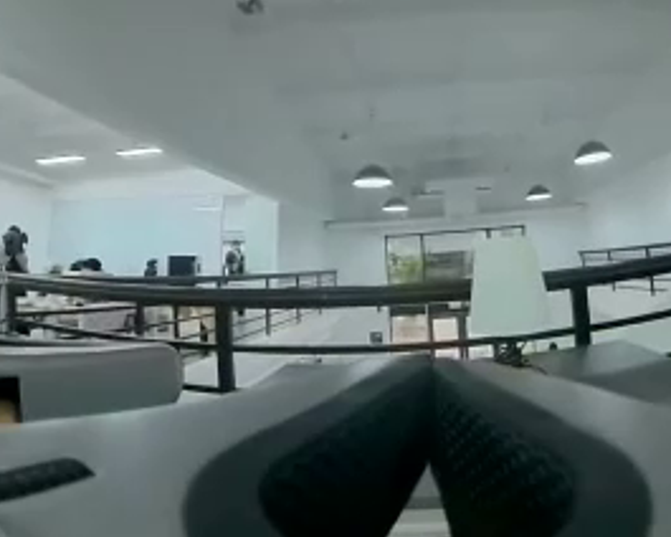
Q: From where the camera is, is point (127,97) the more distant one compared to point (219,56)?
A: nope
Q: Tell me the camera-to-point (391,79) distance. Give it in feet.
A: 14.8 feet
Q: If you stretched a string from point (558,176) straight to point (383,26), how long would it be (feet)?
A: 13.7 feet
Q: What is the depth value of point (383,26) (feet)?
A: 11.3 feet
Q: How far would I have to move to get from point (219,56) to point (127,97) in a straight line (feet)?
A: 4.2 feet
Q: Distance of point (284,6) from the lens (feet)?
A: 10.4 feet
